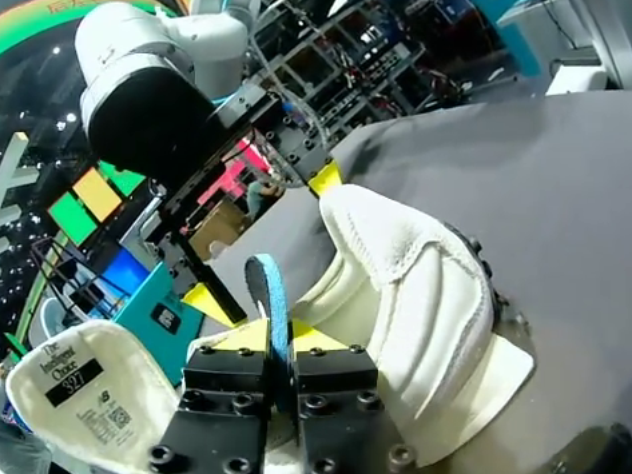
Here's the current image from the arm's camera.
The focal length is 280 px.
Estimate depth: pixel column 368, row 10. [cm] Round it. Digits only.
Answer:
189
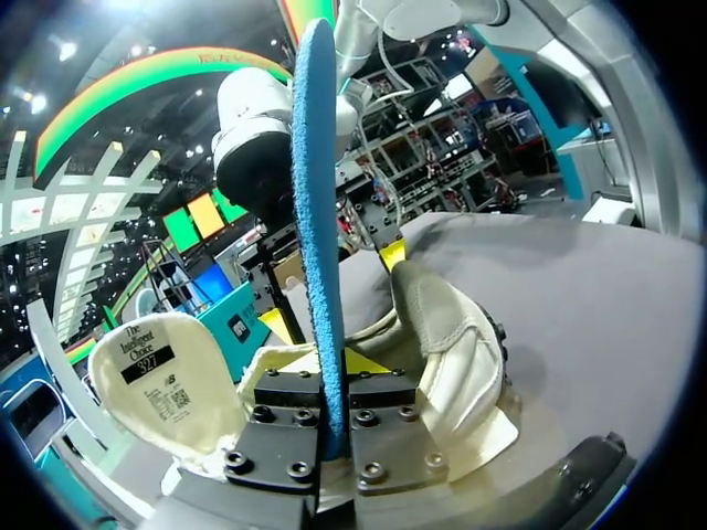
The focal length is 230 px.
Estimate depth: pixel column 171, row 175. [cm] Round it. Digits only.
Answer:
453
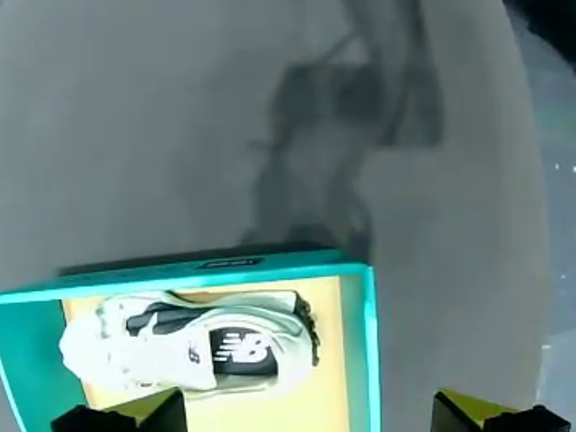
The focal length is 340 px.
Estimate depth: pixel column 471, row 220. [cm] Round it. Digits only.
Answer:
36
